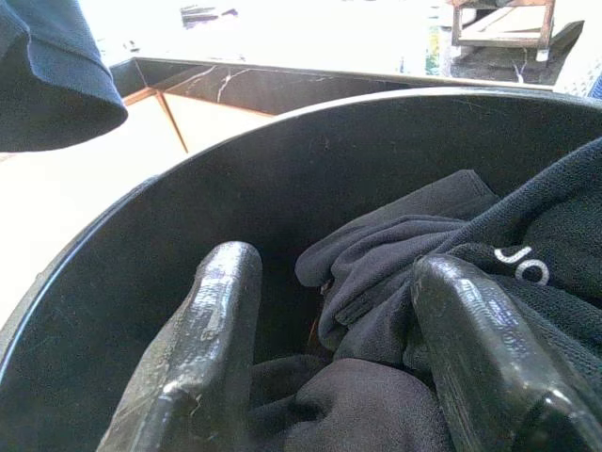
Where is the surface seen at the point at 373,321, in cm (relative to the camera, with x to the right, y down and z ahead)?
(3.0, 4.1, 16.4)

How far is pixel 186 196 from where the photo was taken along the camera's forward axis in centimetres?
24.4

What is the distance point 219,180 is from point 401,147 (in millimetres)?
127

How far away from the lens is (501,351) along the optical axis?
62 millimetres

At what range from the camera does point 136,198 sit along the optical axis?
8.51 inches

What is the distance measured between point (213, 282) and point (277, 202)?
216 mm

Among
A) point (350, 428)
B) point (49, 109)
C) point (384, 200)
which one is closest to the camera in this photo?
point (350, 428)

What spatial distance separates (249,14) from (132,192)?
102.1 cm

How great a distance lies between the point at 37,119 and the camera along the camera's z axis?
22.0cm

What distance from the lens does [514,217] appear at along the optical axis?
0.417ft

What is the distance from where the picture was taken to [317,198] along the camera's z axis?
0.297 metres

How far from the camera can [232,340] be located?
6.5 centimetres

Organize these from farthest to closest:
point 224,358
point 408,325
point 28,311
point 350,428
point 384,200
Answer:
point 384,200, point 28,311, point 408,325, point 350,428, point 224,358

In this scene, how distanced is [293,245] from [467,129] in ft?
0.494

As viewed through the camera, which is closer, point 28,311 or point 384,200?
point 28,311

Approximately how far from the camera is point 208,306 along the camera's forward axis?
0.222ft

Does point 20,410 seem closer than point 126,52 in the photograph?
Yes

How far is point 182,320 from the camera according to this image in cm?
6.5

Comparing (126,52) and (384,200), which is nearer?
(384,200)

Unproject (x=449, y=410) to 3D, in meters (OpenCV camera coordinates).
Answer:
(0.031, 0.039, 0.081)

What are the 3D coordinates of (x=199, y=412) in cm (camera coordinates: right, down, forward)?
(-1.5, 2.8, 5.6)

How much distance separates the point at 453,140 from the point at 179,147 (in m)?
1.070
